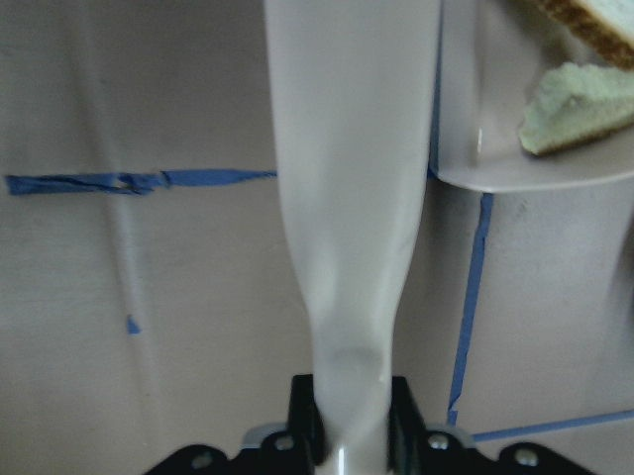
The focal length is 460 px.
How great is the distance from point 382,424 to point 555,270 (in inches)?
10.41

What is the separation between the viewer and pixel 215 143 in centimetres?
26.6

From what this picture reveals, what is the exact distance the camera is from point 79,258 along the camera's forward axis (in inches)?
10.90

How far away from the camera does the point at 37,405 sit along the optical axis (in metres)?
0.310

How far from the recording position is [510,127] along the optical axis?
0.972 ft

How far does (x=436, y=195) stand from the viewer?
0.306 m

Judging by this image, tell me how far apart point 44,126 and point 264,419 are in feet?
0.813

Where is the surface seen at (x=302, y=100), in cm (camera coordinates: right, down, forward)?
(-0.6, -4.5, 15.0)

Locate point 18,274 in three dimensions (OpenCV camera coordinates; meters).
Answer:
(-0.180, 0.021, 0.273)

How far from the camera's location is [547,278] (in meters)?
0.350

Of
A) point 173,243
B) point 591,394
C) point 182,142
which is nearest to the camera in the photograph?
point 182,142

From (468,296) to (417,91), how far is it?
0.751ft

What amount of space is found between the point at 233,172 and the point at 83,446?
230 millimetres

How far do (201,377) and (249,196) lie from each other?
138 mm

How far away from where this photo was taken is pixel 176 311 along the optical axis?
302mm

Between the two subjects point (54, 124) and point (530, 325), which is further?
point (530, 325)

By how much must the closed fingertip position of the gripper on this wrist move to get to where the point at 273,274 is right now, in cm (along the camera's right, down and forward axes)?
(-4.3, -3.4, 14.5)

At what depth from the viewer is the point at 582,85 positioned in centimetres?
26.3

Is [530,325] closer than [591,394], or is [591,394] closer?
[530,325]

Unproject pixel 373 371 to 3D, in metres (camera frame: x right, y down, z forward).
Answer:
(0.017, 0.041, 0.141)

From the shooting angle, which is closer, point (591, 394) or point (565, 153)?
point (565, 153)

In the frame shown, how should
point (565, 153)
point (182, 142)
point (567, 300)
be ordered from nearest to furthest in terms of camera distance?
1. point (182, 142)
2. point (565, 153)
3. point (567, 300)

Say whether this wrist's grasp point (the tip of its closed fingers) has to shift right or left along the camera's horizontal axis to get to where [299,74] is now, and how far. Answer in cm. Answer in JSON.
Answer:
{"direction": "left", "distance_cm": 1.9}

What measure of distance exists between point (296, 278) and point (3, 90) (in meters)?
0.195

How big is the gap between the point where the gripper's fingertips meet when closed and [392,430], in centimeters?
2.3

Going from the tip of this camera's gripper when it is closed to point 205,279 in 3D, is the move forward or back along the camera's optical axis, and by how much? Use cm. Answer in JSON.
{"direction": "forward", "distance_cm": 13.7}

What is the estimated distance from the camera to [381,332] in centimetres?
14.4
